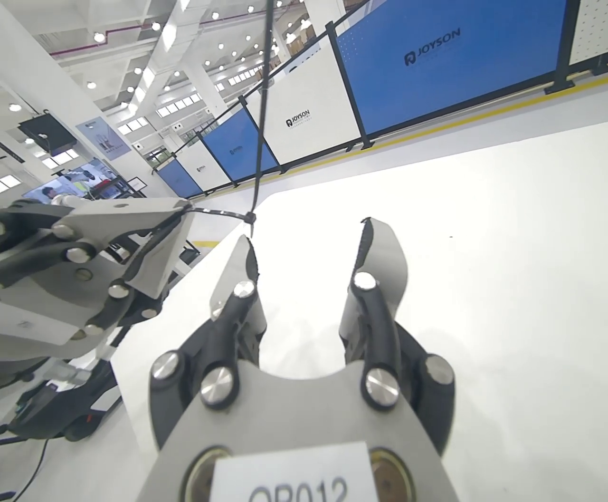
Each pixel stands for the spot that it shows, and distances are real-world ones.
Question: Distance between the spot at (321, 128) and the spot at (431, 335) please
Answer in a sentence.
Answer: The spot at (431, 335) lies at a distance from the spot at (321, 128) of about 8.1 feet.

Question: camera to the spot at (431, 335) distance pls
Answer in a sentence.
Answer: The distance from the camera to the spot at (431, 335) is 0.6 feet.

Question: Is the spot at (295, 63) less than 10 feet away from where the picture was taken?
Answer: Yes

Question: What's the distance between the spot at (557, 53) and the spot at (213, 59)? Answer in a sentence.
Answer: The estimated distance from the spot at (213, 59) to the spot at (557, 53) is 21.8 feet.

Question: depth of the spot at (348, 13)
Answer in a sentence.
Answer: The spot at (348, 13) is at a depth of 5.3 feet.

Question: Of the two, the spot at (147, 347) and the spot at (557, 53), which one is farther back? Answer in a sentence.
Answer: Seen from the camera, of the spot at (147, 347) and the spot at (557, 53) the further one is the spot at (557, 53).

